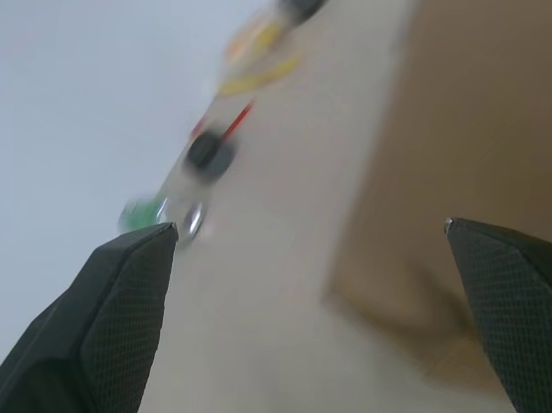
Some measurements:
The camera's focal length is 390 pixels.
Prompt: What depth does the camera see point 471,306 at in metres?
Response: 0.091 m

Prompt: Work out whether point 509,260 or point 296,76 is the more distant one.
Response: point 296,76

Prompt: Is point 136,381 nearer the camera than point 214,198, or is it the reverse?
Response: point 136,381

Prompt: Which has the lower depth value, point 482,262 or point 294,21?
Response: point 482,262

